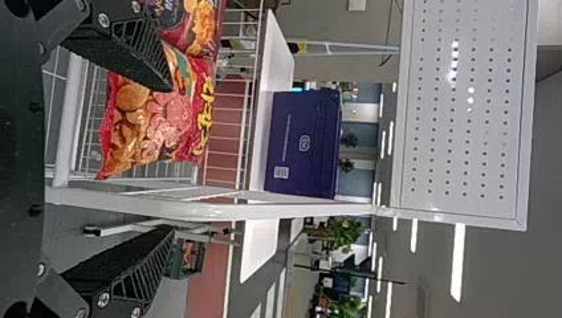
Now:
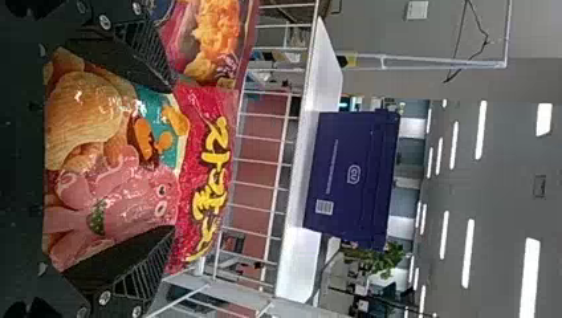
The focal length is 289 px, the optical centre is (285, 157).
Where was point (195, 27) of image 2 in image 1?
[193, 26]
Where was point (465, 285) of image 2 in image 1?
[413, 250]
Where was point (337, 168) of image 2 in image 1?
[290, 138]
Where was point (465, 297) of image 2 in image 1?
[413, 260]
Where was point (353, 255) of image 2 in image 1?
[316, 234]
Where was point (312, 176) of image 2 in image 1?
[270, 147]
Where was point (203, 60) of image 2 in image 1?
[196, 44]
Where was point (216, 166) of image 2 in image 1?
[207, 102]
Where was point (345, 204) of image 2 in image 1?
[298, 168]
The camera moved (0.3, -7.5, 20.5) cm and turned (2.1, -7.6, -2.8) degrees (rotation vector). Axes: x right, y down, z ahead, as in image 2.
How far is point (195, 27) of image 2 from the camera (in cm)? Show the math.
Same point in image 1: (193, 26)
Lens distortion: small
Without the rotation = (193, 26) rotated by (-2.1, 7.6, 2.8) degrees = (241, 39)
Parallax in x = 241 - 195 = 46 px
Pixels from centre = 241 - 285 = -44 px
Depth = (focal length × move right - pixels from centre × move ahead) / parallax = (289 × 0.3 - (-44) × 20.5) / 46 = (86.7 - (-902)) / 46 = 988.7 / 46 = 21.5 cm
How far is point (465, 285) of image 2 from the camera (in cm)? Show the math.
Same point in image 1: (413, 250)
Lens distortion: small
Without the rotation = (413, 250) rotated by (-2.1, 7.6, 2.8) degrees = (459, 277)
Parallax in y = 277 - 285 = -8 px, too small to triangulate
Depth ≈ 481.7 cm
